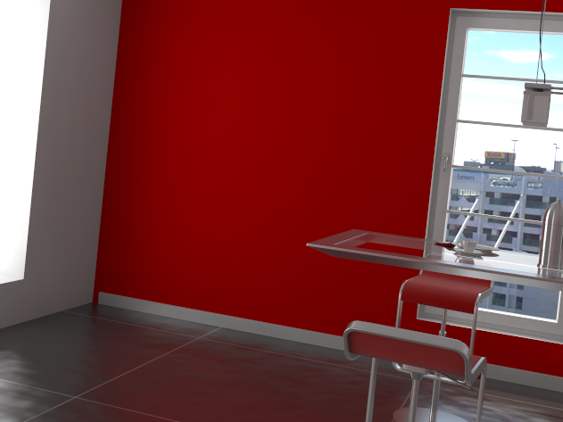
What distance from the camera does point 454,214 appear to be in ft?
17.8

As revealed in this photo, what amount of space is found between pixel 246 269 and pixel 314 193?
76 centimetres

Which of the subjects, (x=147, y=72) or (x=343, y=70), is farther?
(x=147, y=72)

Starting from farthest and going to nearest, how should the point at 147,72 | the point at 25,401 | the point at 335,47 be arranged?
the point at 147,72, the point at 335,47, the point at 25,401

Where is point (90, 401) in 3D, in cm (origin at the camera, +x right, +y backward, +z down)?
(-96, -404, 95)

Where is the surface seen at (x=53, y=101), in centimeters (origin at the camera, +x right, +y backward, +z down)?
(-156, -536, -75)

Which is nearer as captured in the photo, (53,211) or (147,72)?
(53,211)

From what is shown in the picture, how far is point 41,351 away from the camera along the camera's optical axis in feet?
15.7

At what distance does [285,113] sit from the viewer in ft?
18.5

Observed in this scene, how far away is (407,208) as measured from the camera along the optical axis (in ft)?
17.7

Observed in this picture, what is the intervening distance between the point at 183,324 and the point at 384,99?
2174 millimetres

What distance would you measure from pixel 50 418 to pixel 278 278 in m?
2.28

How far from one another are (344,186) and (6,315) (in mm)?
2418

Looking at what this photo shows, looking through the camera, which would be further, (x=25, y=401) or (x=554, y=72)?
(x=554, y=72)

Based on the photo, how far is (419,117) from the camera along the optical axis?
17.5 feet

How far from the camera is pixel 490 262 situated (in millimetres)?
3193

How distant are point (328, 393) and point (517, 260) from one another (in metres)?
1.64

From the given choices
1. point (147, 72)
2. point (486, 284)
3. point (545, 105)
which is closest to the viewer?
point (545, 105)

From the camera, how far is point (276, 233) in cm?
570

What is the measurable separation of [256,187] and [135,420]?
2.28m

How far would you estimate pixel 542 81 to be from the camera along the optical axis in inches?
204

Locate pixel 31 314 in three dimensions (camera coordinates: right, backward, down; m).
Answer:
(-1.72, -5.48, 0.71)

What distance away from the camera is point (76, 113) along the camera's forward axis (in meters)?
5.64
